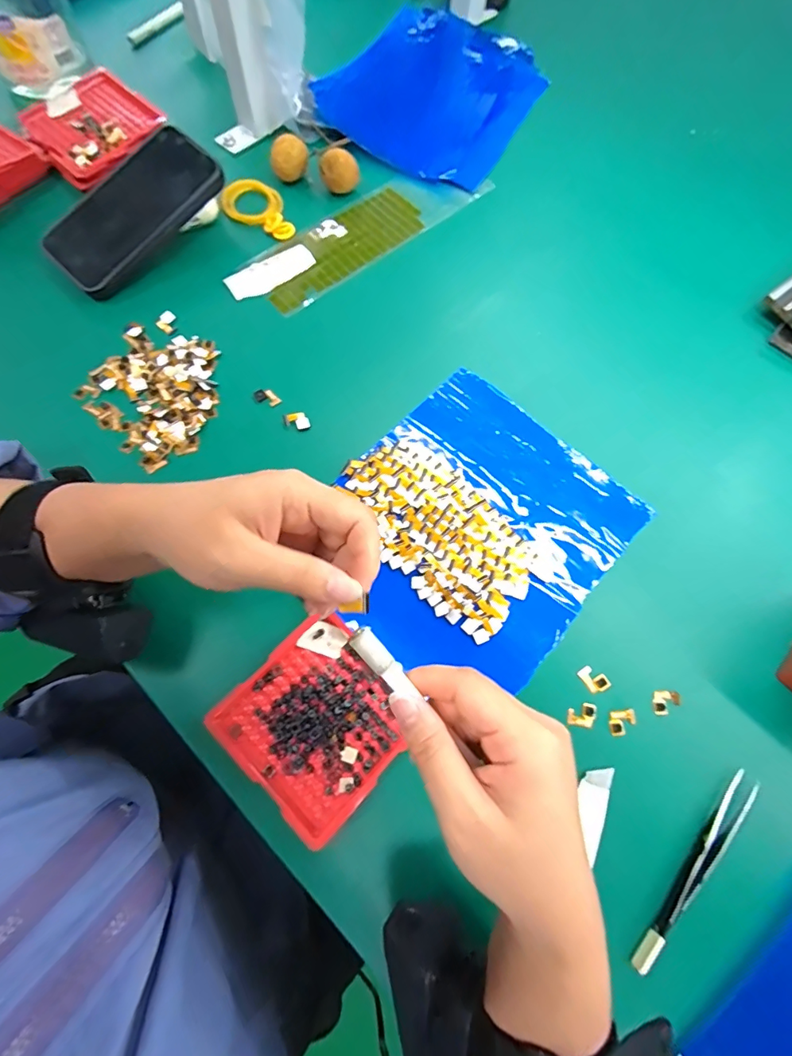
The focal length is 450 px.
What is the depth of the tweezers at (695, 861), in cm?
26.7
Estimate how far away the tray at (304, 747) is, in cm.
28.3
